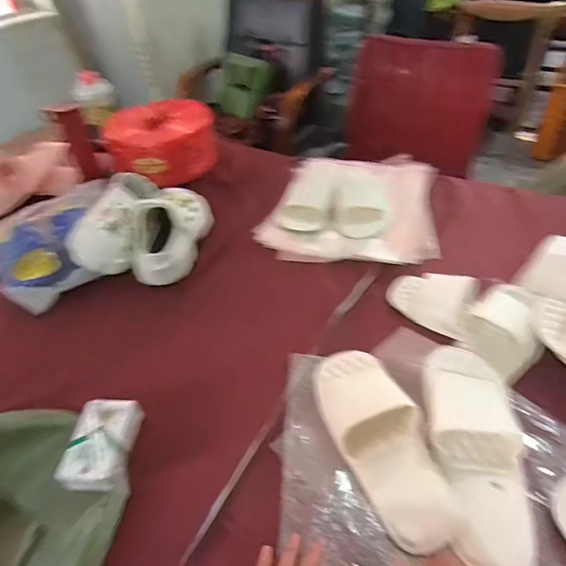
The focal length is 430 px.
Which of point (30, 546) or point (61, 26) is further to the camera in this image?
point (61, 26)

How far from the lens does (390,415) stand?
54.9 centimetres

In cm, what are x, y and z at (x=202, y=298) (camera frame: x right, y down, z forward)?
(-16.3, 3.1, 87.4)

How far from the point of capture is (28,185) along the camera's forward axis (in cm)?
104.0

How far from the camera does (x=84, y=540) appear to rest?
48.5 centimetres

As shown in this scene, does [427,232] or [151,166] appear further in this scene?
[151,166]

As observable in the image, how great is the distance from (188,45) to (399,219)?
152.7cm

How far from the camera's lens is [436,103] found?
82.70 inches

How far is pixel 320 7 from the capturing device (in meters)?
1.677

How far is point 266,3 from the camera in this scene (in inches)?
66.03

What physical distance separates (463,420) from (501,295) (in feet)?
0.759

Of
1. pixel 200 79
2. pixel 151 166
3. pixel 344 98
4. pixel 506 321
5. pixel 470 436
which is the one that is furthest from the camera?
pixel 344 98

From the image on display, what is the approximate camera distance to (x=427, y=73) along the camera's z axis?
2029mm

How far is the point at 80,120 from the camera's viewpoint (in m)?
1.037

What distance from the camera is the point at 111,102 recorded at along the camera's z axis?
1265 mm

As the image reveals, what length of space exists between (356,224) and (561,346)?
42.5cm

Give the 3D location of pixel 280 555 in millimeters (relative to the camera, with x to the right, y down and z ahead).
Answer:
(-2, 288, 455)

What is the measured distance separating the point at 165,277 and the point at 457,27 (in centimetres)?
192.6

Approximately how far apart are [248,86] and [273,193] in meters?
0.856

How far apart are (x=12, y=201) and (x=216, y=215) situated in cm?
50.2

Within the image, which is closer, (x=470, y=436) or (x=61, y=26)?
(x=470, y=436)

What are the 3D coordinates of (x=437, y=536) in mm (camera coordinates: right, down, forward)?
(170, 280, 476)

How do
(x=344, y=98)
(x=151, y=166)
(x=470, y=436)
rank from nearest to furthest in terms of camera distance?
(x=470, y=436), (x=151, y=166), (x=344, y=98)
